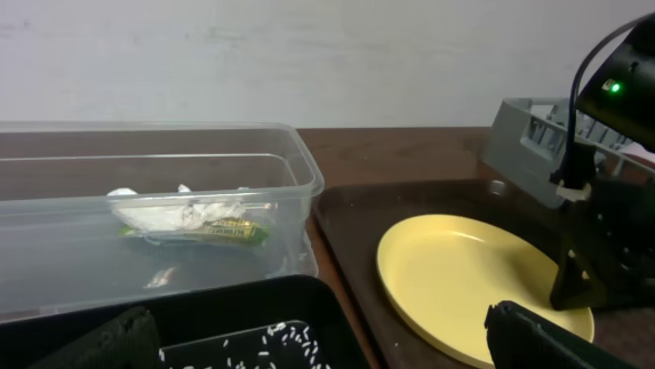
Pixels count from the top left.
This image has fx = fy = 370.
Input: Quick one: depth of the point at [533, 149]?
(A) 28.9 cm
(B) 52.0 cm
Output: B
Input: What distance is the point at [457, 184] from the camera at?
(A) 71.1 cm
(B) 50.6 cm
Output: B
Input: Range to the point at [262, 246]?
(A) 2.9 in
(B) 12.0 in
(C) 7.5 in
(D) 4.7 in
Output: B
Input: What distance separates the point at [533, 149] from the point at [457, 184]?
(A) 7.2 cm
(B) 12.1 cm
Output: B
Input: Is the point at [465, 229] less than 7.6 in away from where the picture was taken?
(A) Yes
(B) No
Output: B
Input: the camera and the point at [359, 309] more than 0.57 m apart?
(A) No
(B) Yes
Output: A
